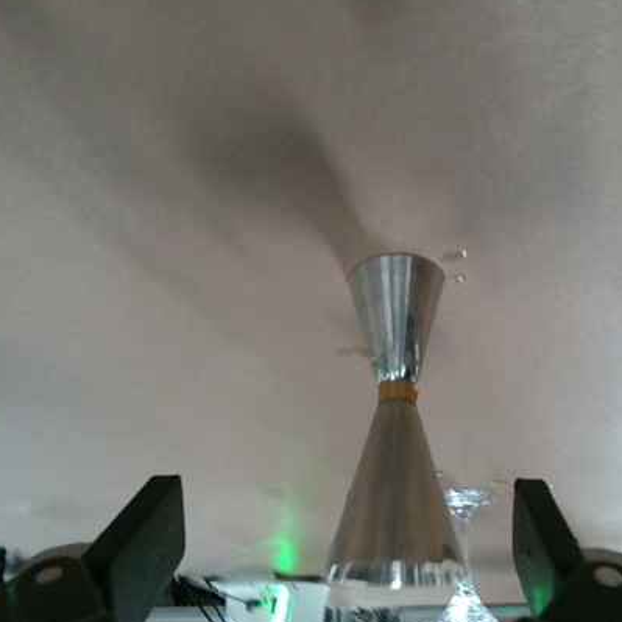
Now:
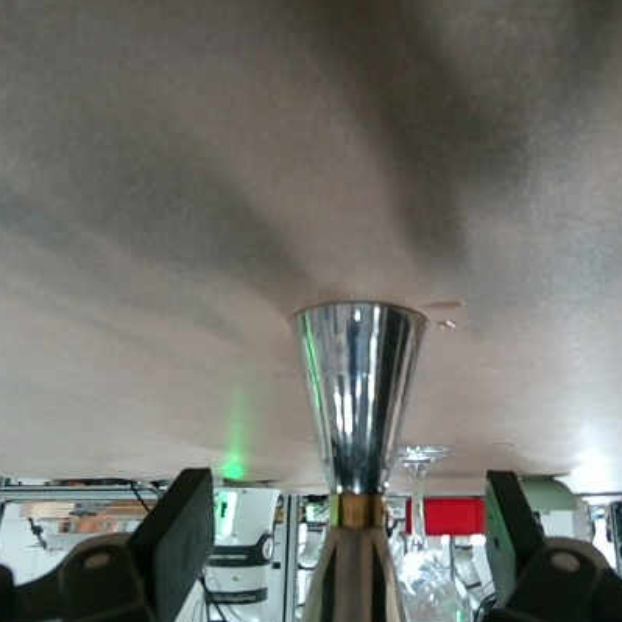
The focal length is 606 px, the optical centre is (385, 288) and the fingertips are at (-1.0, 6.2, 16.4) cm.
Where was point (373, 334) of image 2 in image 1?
[405, 286]
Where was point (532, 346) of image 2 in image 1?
[539, 302]
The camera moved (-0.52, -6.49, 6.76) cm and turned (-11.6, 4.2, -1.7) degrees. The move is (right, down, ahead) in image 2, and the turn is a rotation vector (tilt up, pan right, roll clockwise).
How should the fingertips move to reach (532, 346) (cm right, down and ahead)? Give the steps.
Same point in image 1: (539, 302)
Lens distortion: small
Corrected for the turn = (539, 302) rotated by (11.6, -4.2, 1.7) degrees = (496, 183)
Disparity in y = 183 − 346 = -163 px
Pixels from centre = 183 − 288 = -105 px
Depth = (focal length × move down − pixels from centre × move ahead) / disparity = (606 × (-6.49) − (-105) × 6.76) / (-163) = (-3932.94 − (-709.8)) / (-163) = -3223.14 / (-163) = 19.8 cm
Right of the camera = (x − centre x) × depth / focal length = (532 − 385) × 19.8 / 606 = 4.8 cm
Down from the camera = (y − centre y) × depth / focal length = (346 − 288) × 19.8 / 606 = 1.9 cm
From the fingertips = (right, down, depth) − fingertips = (4.8, 1.9, 19.8) − (-1.0, 6.2, 16.4) = (5.8, -4.3, 3.4) cm
Is that point where the fingertips would close? no
